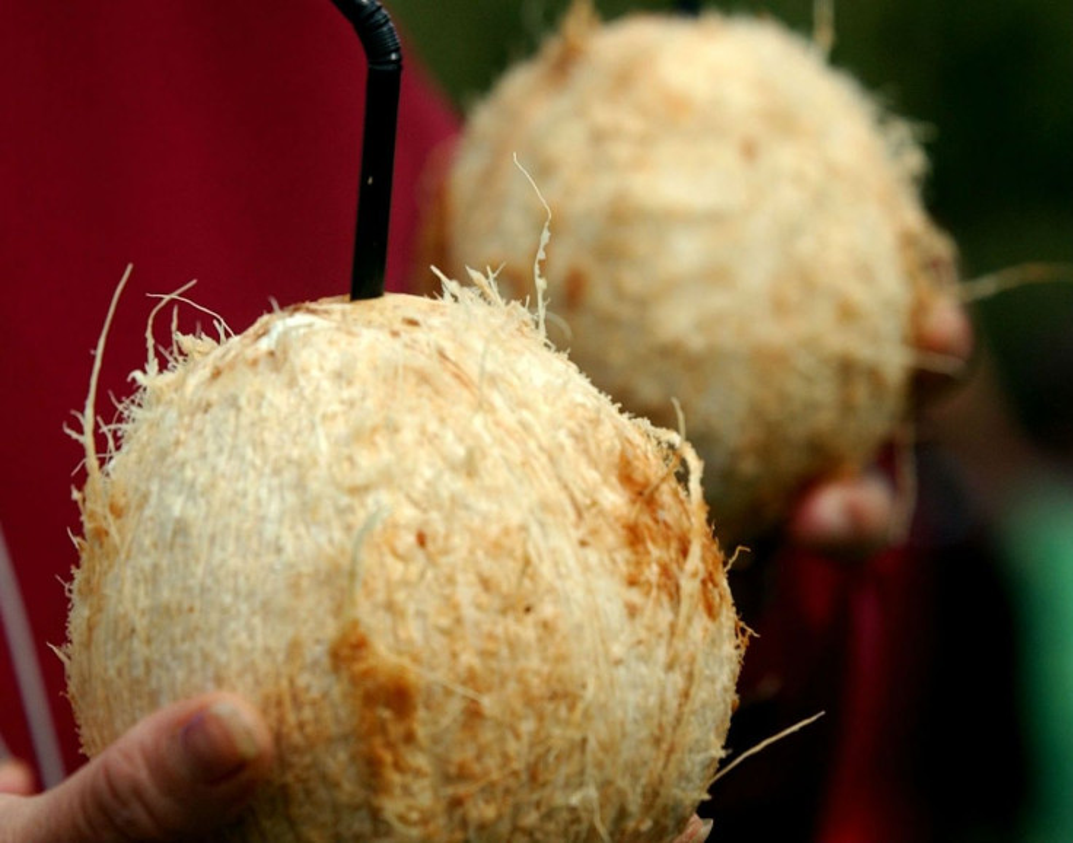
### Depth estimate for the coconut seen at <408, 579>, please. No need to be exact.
approximately 349 mm

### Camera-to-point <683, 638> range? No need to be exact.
approximately 370 mm

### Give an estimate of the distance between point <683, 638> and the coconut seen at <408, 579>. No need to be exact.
approximately 52 mm

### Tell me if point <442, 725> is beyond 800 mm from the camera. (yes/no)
no

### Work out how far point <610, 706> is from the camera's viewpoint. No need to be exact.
approximately 359 mm

